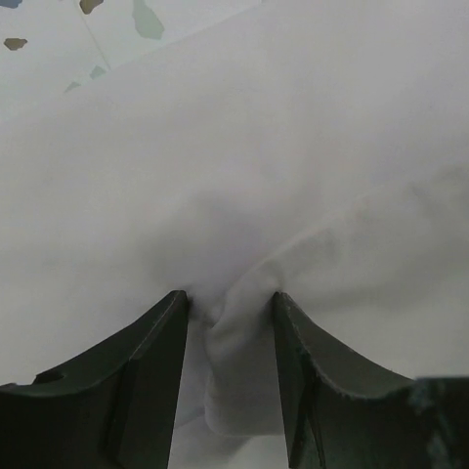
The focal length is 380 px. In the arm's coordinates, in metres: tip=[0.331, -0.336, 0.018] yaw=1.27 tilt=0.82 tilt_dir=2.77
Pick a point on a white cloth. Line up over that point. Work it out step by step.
White cloth: pixel (345, 155)
Where the gripper would land: (229, 300)
Error right in the picture ≈ 0.047 m
Error up in the picture ≈ 0.058 m
Picture right, in the arm's axes = (cos(yaw), sin(yaw)) = (cos(1.27), sin(1.27)) = (0.296, 0.955)
Picture up, in the arm's axes = (-sin(yaw), cos(yaw)) = (-0.955, 0.296)
Move = error right × picture right + error up × picture up = 0.047 × (0.296, 0.955) + 0.058 × (-0.955, 0.296) = (-0.041, 0.062) m
New position = tip + move = (0.331, -0.336) + (-0.041, 0.062) = (0.290, -0.274) m
Length of the move = √((-0.041)² + 0.062²) = 0.074 m
Already lined up (within 0.02 m)? 0.074 ≥ 0.02, so no
